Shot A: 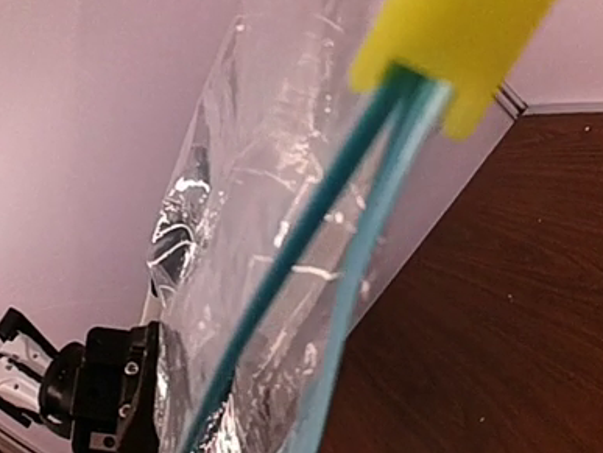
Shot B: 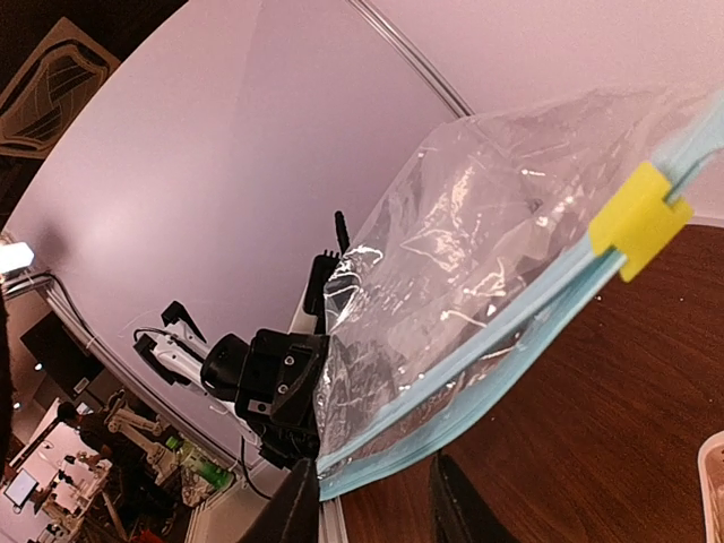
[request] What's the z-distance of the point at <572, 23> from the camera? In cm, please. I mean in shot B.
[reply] 40.2 cm
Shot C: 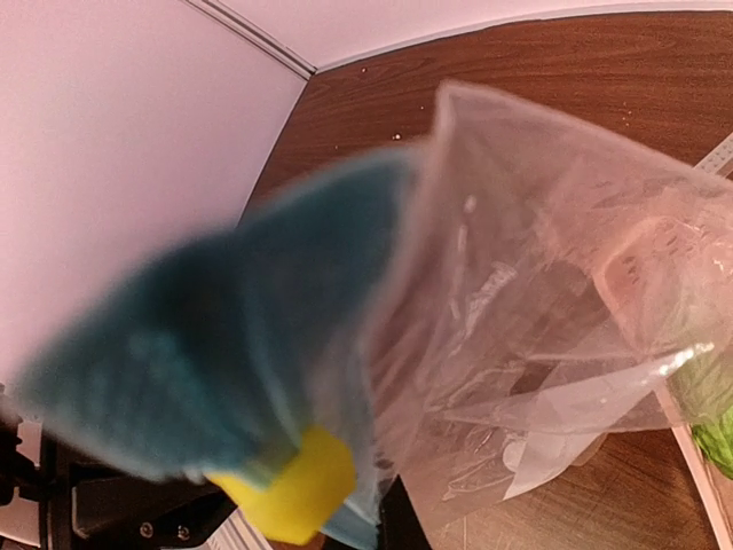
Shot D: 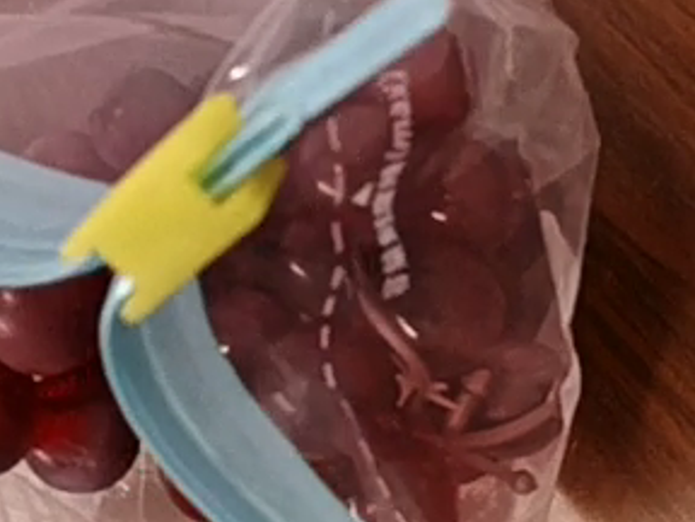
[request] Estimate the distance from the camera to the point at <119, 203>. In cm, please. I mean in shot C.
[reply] 61.1 cm
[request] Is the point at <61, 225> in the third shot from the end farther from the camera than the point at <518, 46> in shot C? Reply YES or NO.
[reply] YES
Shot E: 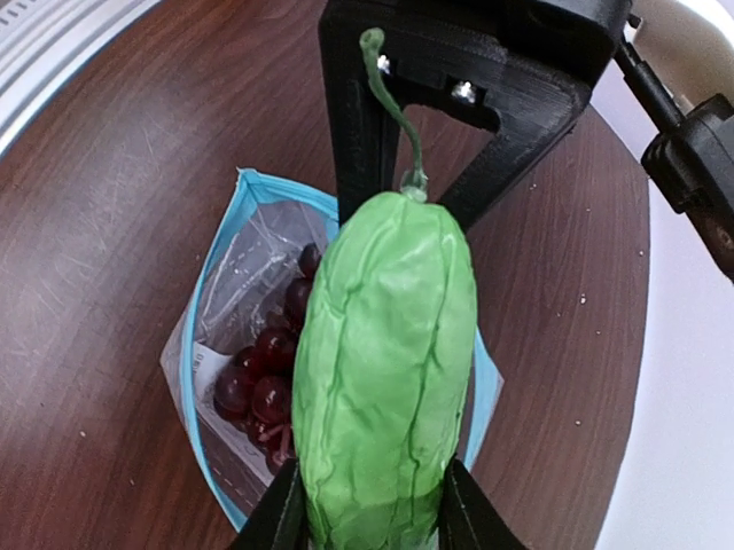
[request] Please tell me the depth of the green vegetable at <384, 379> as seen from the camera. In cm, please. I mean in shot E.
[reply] 7.2 cm
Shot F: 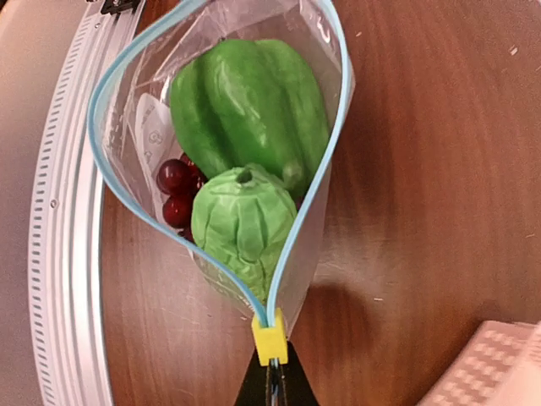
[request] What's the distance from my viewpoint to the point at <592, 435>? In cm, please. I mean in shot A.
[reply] 34.9 cm
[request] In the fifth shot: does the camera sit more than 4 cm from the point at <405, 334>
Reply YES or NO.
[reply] YES
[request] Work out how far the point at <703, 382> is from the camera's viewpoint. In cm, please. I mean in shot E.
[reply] 37.2 cm
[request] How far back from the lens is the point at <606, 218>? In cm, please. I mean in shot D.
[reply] 18.4 cm
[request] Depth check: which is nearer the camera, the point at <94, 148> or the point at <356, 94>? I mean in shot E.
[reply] The point at <356, 94>
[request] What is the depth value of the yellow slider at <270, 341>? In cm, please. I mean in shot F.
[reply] 7.9 cm
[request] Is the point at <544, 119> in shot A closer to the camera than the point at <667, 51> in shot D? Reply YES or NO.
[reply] NO
